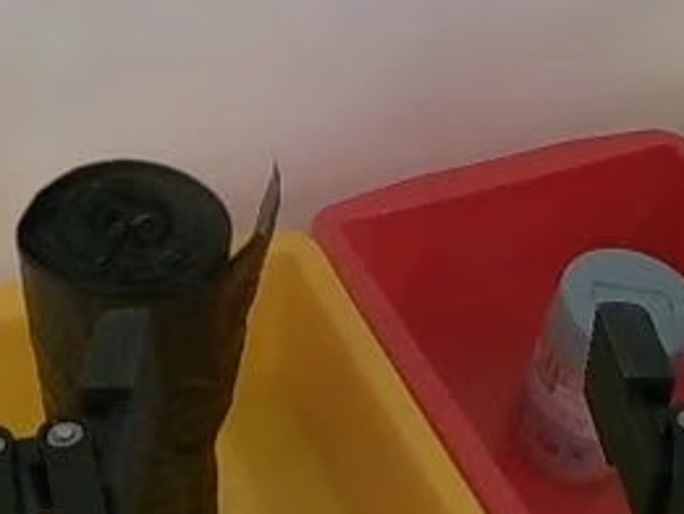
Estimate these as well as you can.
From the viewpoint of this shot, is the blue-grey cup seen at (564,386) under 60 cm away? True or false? True.
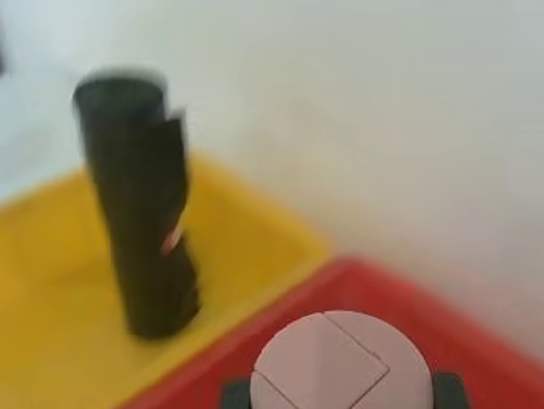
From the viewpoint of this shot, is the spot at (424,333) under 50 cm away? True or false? True.
